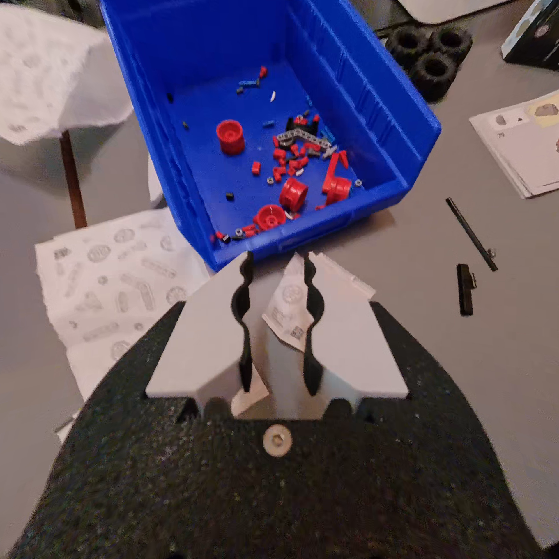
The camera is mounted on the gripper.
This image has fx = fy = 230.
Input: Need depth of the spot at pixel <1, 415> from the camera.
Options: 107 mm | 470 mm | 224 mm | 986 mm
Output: 224 mm
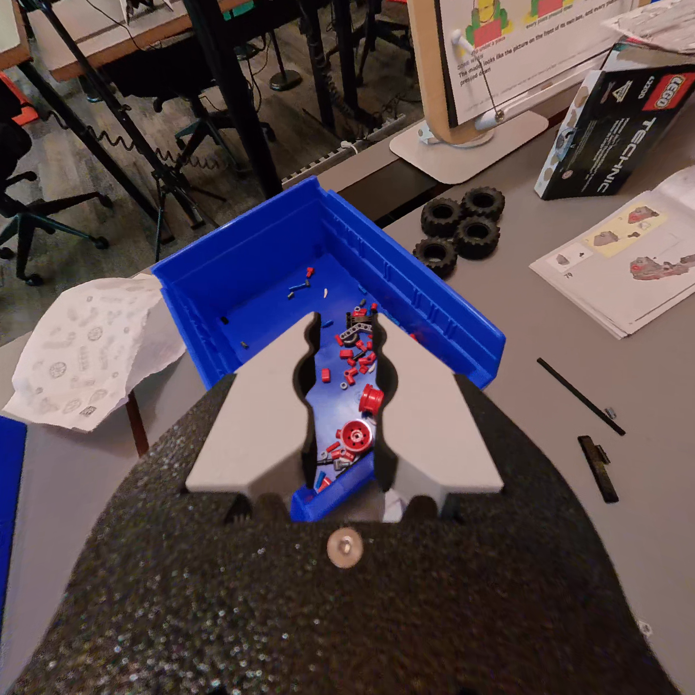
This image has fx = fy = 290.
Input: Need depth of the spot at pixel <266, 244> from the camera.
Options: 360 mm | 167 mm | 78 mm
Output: 360 mm
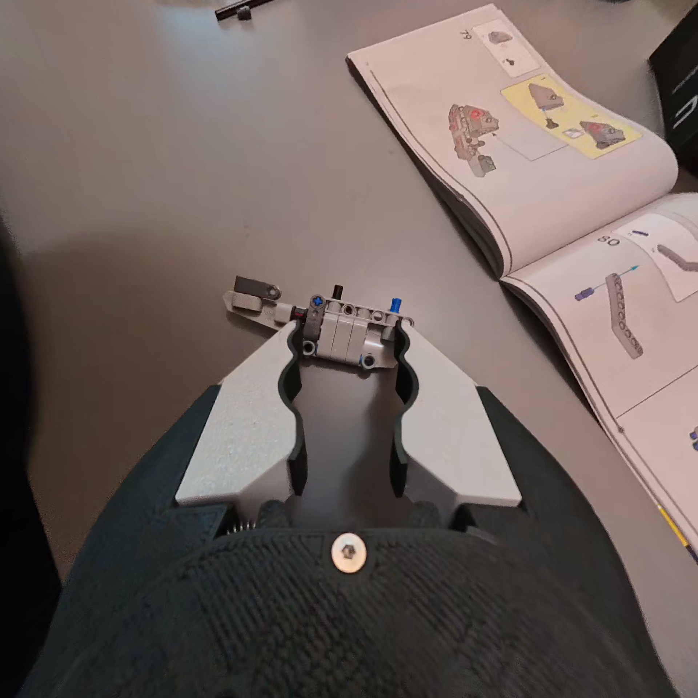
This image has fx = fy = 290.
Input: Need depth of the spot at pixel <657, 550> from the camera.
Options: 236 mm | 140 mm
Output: 140 mm
